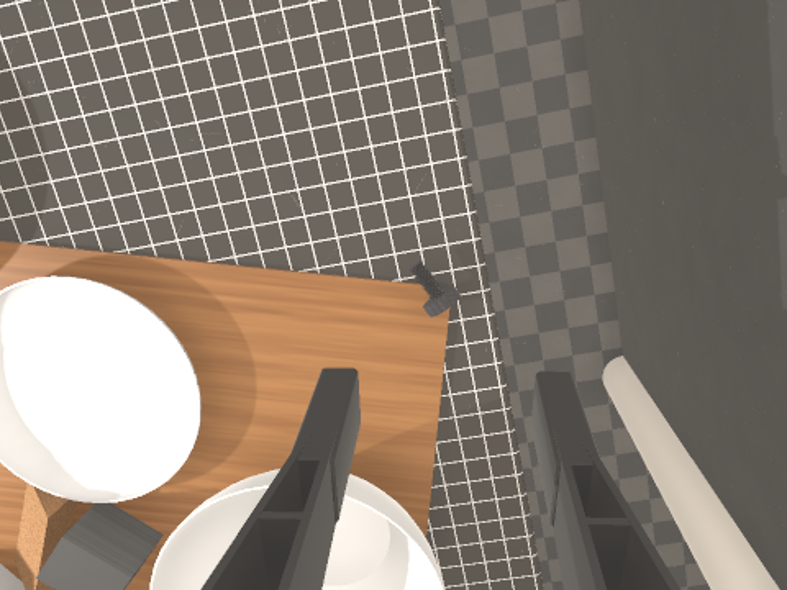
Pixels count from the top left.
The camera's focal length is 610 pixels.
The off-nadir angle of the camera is 17°.
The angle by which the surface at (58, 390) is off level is 0°.
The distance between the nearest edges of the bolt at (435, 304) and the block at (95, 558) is 27 centimetres.
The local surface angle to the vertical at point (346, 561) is 90°.
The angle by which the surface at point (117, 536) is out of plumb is 0°.
